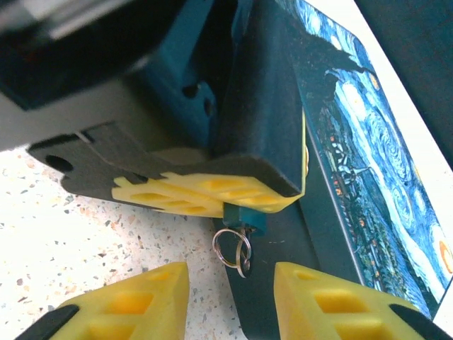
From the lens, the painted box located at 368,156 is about 142 millimetres away.
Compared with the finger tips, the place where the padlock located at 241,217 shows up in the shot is higher.
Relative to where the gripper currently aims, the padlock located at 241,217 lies 3 millimetres to the right and 18 millimetres up.
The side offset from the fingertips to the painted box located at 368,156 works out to 71 millimetres to the right.
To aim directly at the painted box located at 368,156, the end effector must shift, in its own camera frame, up.
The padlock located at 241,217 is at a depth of 92 millimetres.
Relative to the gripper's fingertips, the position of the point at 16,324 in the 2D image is lower.
